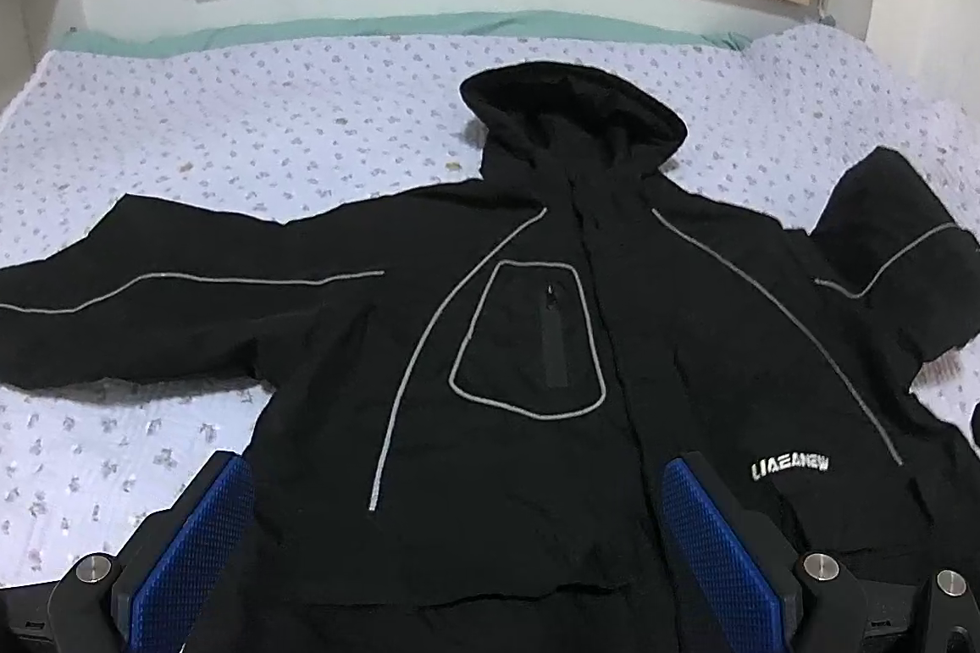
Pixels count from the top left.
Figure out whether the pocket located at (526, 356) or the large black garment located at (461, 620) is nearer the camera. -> The large black garment
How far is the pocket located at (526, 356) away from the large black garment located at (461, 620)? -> Roughly 7.4 inches
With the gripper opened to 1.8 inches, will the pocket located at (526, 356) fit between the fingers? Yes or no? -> No
